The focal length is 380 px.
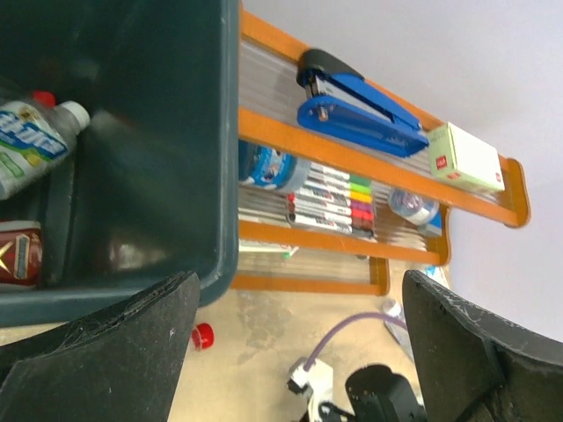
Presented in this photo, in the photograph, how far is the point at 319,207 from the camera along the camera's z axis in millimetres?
467

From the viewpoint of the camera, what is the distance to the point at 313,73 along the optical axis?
0.999 feet

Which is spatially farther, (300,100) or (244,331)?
(244,331)

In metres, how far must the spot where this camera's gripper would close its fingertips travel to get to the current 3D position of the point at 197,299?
0.040

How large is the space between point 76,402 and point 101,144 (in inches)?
13.21

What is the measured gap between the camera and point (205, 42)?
0.731 feet

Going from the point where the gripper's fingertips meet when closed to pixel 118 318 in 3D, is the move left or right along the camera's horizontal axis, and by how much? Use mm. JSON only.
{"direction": "left", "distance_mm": 48}

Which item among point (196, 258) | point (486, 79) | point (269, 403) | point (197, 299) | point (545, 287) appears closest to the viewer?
point (197, 299)

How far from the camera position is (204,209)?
19.7 centimetres

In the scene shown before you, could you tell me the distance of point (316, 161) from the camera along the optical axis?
0.310 meters

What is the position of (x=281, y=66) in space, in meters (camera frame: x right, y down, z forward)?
(0.000, -0.119, 0.313)

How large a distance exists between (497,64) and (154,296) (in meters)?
0.486

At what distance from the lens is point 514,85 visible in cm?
47.3

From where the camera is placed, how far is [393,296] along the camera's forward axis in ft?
2.488

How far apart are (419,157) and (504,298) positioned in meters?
0.609

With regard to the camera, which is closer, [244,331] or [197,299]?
[197,299]

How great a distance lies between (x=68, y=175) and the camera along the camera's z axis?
1.480ft

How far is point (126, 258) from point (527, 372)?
0.263m

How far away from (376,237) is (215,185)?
0.377m

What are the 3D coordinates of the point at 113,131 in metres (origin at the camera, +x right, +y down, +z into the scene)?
(-0.144, -0.069, 0.342)

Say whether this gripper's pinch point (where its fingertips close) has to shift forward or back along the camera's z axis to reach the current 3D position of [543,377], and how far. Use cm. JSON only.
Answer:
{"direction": "back", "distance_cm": 9.5}

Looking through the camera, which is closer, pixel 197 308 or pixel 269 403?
pixel 197 308

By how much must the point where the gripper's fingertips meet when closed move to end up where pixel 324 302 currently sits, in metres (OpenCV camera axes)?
(0.068, 0.135, 0.507)

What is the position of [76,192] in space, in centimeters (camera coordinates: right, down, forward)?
(-22.4, -2.0, 43.8)

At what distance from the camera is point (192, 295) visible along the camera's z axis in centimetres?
14.3

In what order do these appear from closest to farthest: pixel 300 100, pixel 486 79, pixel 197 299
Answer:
pixel 197 299 → pixel 300 100 → pixel 486 79

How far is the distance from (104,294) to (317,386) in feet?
1.215
